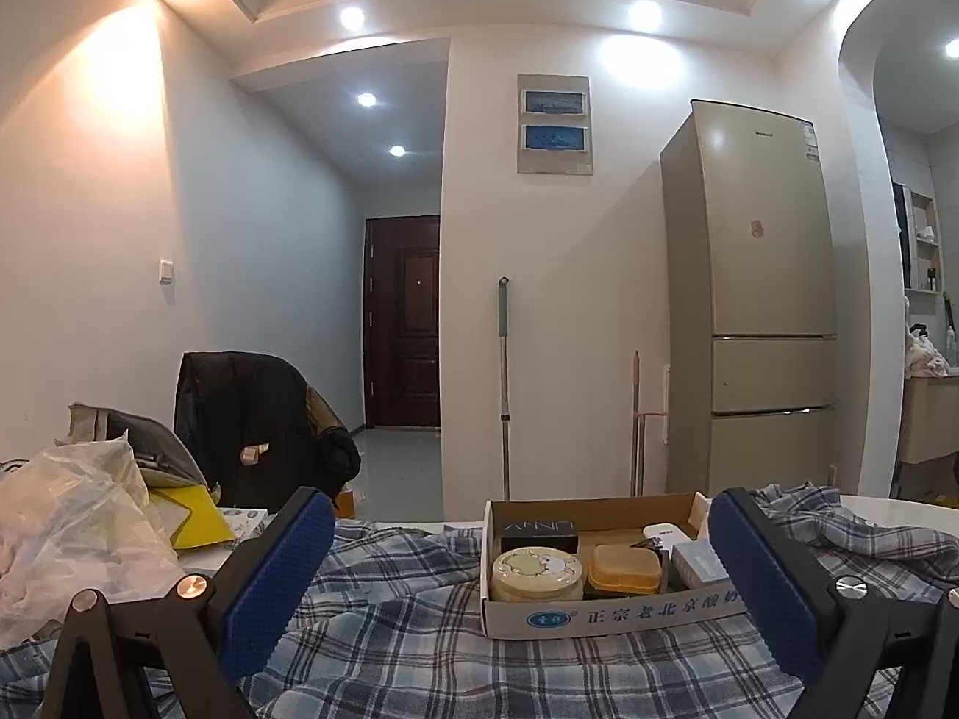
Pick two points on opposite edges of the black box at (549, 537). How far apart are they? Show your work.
Physical size ≈ 6.7 cm
Endpoints: (501, 537), (578, 537)
Apparent size = 578 − 501 = 77 px
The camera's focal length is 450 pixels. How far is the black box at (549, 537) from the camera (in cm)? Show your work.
Depth = focal length × physical size / apparent size = 450 × 6.7 / 77 = 39.2 cm
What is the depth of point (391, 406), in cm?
446.0
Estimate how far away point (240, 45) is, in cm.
157.0
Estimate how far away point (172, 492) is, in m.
0.413
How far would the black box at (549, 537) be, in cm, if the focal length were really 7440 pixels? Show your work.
Depth = focal length × physical size / apparent size = 7440 × 6.7 / 77 = 647.4 cm
